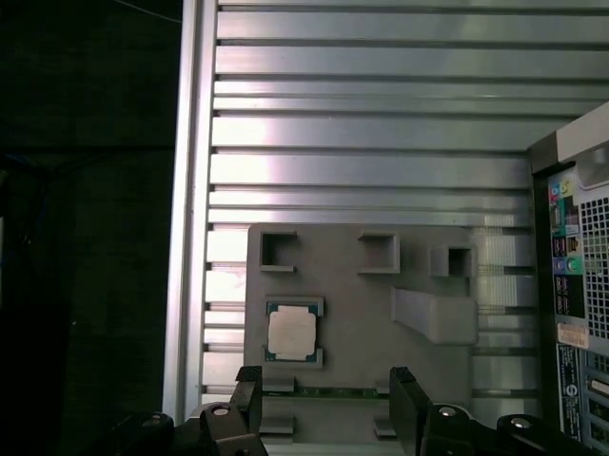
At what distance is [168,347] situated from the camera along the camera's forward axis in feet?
1.21

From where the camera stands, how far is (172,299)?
374 mm

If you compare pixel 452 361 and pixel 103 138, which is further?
pixel 103 138

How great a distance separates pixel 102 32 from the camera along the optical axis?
4.302ft

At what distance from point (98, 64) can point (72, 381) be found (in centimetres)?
106.3

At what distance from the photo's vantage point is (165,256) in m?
1.22

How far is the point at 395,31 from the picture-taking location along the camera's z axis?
15.78 inches

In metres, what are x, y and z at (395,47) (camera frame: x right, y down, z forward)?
(0.099, -0.196, 0.399)

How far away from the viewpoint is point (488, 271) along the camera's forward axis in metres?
0.37

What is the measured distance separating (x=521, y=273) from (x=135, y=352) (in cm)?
115.9

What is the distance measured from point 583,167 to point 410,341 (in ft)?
0.70

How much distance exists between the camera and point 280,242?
374 mm

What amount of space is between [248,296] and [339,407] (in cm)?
13.5

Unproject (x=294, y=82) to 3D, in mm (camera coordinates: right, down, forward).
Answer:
(-9, -158, 397)

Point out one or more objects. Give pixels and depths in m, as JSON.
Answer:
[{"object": "cpu", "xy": [292, 332], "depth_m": 0.349}, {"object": "fixture block", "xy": [362, 314], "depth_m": 0.364}]

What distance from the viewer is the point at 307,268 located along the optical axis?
0.37 meters

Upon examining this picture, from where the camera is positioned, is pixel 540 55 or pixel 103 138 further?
pixel 103 138

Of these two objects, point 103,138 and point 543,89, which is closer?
point 543,89
